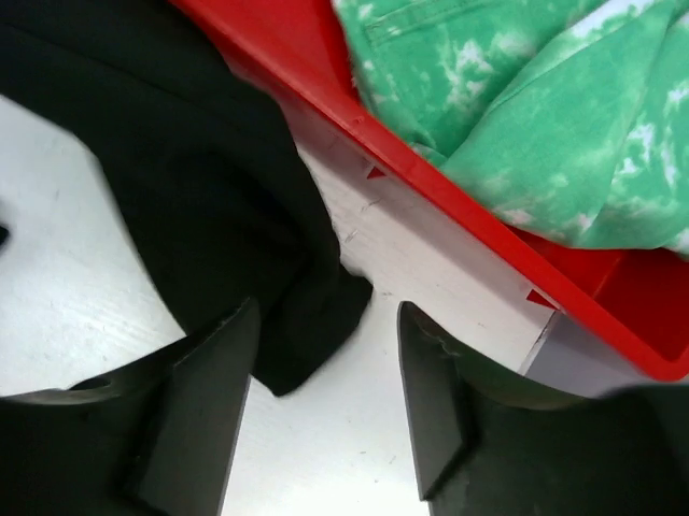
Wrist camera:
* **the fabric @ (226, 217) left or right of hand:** left
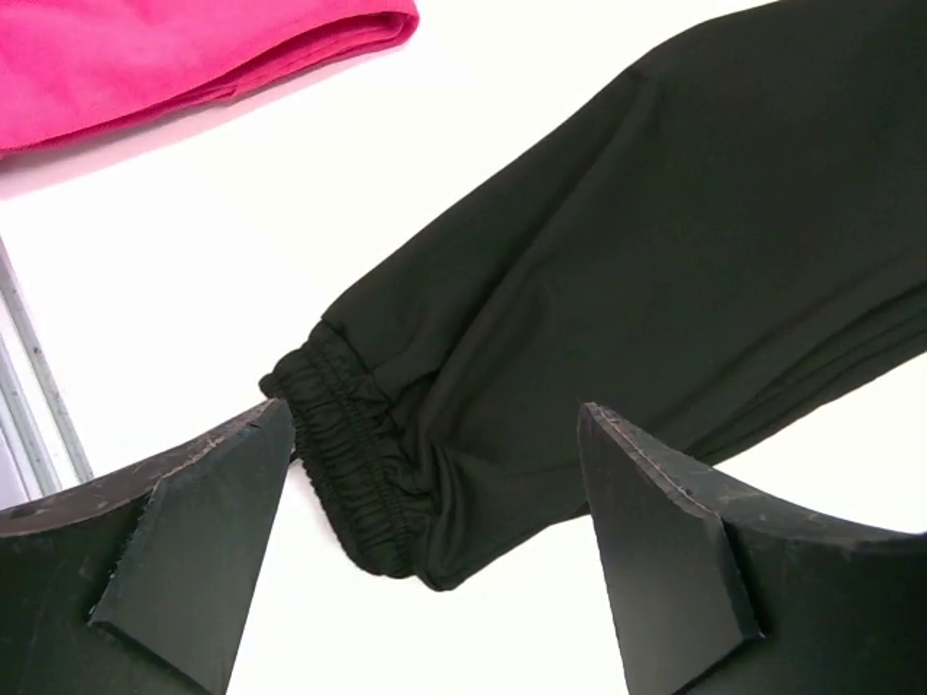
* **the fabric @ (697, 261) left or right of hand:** right
